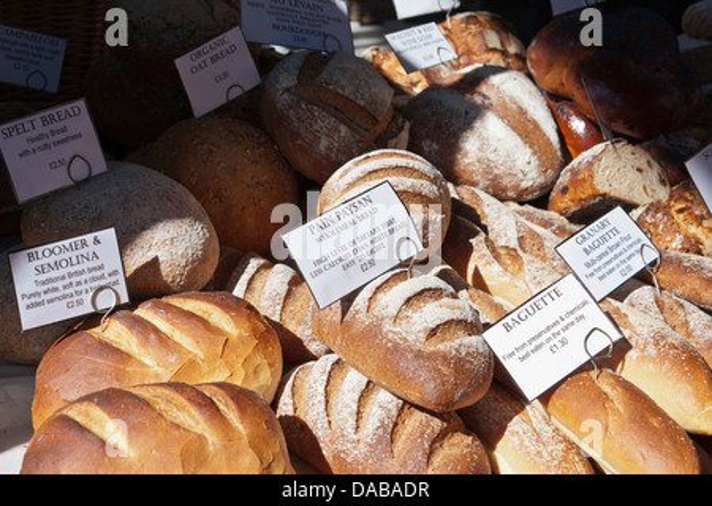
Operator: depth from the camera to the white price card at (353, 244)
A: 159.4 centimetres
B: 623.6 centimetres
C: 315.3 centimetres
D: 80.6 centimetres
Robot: D
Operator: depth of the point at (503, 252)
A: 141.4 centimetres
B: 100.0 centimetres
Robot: B
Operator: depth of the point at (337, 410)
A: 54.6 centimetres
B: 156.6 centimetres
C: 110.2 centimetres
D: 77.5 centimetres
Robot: D
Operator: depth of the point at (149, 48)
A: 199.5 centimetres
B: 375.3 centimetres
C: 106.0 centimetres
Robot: C
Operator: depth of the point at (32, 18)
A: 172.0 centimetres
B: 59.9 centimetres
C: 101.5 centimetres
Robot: C
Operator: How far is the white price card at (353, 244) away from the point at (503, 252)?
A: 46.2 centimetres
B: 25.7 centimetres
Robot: B
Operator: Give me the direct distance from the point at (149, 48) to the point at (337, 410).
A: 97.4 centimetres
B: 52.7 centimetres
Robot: B
